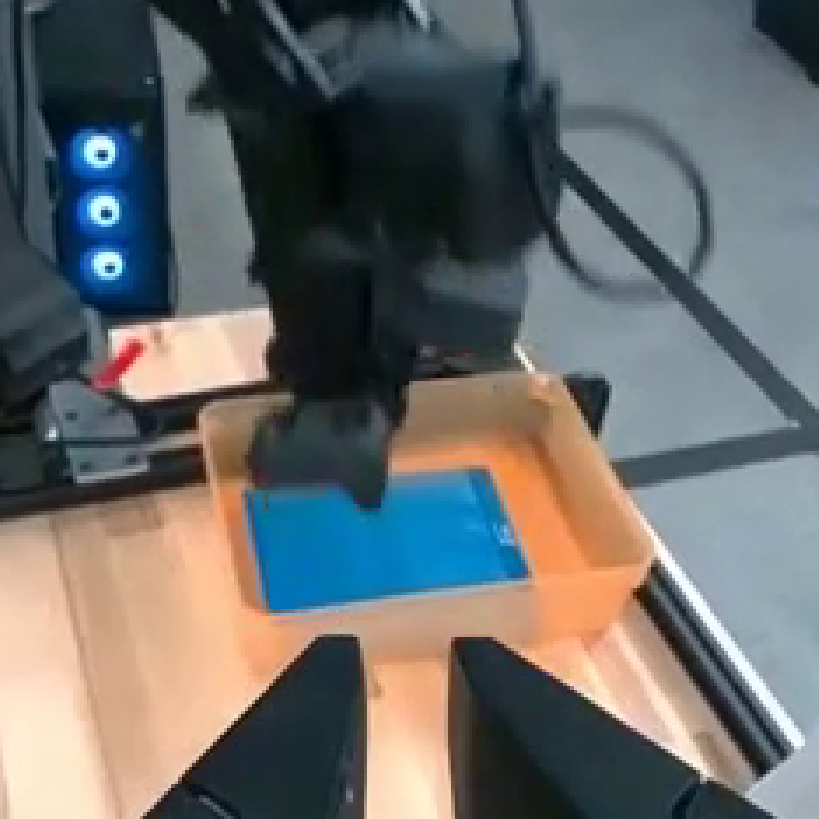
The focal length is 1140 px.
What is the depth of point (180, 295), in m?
2.361
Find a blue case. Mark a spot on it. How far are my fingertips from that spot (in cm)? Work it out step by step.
Where the fingertips would meet: at (429, 696), depth ≈ 10.9 cm
Blue case: at (344, 551), depth ≈ 73.9 cm
Forward = object depth - fingertip depth = 73.9 - 10.9 = 63.0 cm
Right of the fingertips ≈ 0.6 cm
Down from the fingertips ≈ 1.3 cm
Straight-line distance = √(forward² + right² + down²) = √(63.0² + 0.6² + 1.3²) = 63.0 cm
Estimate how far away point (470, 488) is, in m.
0.789
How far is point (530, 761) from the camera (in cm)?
7.9
